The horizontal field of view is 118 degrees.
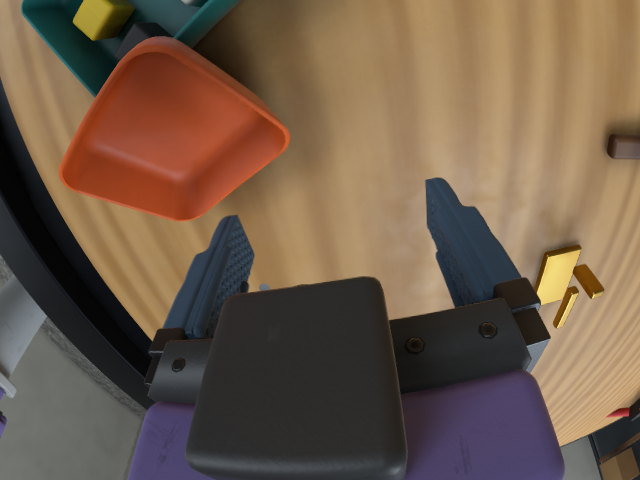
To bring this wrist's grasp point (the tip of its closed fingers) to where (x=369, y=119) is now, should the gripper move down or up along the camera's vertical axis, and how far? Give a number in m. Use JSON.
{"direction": "up", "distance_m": 0.070}

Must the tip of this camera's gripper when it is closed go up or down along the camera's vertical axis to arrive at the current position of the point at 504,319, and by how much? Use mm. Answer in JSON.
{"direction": "down", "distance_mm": 29}

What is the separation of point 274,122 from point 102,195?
0.117 m

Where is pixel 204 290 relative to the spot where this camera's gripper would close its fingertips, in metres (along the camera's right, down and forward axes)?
(-0.051, 0.030, -0.045)

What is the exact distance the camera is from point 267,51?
171 millimetres

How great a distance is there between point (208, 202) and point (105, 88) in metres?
0.116

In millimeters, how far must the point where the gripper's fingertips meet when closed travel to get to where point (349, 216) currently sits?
86

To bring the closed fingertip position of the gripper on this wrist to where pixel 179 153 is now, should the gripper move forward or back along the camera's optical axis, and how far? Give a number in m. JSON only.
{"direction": "forward", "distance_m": 0.037}

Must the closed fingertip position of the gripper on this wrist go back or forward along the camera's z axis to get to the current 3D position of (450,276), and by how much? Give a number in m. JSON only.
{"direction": "back", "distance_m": 0.037}

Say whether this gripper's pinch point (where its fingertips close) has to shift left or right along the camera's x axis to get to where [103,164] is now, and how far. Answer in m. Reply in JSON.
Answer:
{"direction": "left", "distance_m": 0.147}

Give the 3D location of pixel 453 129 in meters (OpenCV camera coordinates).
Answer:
(0.094, -0.078, 0.196)

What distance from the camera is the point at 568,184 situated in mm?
211

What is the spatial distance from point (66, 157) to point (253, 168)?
0.376ft

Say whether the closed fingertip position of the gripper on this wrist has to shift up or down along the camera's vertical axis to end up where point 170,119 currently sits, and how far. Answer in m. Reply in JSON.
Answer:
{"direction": "up", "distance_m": 0.063}

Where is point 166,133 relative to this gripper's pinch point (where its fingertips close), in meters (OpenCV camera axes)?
(-0.105, -0.058, 0.018)

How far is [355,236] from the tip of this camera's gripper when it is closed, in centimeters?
9.8

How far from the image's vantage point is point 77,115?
190 millimetres

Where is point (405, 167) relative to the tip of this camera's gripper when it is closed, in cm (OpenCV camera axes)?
(5.5, -4.2, 5.8)

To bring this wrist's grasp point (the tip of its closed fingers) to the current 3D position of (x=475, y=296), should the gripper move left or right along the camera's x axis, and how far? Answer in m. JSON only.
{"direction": "right", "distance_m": 0.040}

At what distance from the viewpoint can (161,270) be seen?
285 millimetres
